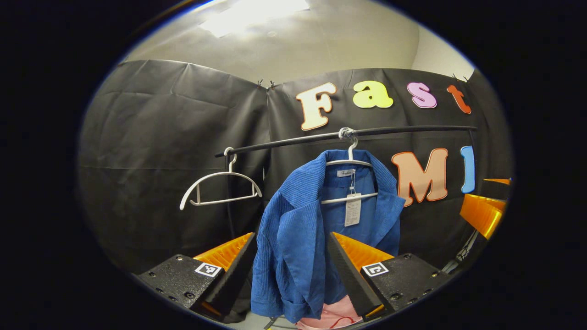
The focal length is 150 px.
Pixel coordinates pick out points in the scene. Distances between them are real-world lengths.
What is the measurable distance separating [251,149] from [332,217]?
0.956 feet

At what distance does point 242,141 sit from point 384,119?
73.3cm

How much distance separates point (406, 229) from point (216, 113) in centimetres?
107.5

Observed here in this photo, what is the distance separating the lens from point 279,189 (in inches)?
9.41

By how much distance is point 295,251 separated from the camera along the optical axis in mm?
197

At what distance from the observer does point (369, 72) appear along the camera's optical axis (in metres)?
0.655

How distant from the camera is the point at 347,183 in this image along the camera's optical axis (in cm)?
30.1

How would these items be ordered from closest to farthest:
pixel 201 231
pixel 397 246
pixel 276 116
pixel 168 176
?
pixel 397 246 → pixel 168 176 → pixel 201 231 → pixel 276 116

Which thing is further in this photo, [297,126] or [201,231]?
[297,126]

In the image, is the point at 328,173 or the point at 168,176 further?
the point at 168,176

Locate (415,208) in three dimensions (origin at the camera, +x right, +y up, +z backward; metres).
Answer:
(0.535, -0.203, -0.451)

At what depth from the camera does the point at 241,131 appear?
72.3 cm

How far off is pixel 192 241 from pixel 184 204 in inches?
13.57

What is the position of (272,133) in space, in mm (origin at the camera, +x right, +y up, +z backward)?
(-129, 248, -905)

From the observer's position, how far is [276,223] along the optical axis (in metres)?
0.228

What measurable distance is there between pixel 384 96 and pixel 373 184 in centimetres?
64.3

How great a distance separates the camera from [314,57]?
113.0cm

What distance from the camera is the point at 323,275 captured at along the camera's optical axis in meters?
0.200

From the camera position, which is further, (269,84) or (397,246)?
(269,84)

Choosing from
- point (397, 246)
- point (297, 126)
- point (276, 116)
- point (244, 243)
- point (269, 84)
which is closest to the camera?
point (244, 243)

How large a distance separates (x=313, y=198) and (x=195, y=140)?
542 millimetres

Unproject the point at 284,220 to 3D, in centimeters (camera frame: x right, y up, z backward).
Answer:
(-1.3, -9.6, -21.8)

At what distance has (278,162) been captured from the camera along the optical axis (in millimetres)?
838
